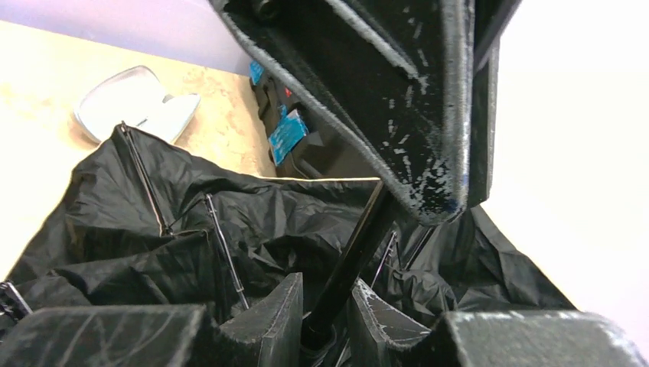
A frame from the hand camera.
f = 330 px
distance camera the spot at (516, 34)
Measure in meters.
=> 0.516
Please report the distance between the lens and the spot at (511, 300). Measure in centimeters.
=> 29.7
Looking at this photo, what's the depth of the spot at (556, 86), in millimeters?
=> 476
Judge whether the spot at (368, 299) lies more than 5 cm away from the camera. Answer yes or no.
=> Yes
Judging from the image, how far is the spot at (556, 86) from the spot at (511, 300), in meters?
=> 0.349
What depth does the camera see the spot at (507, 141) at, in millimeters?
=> 521
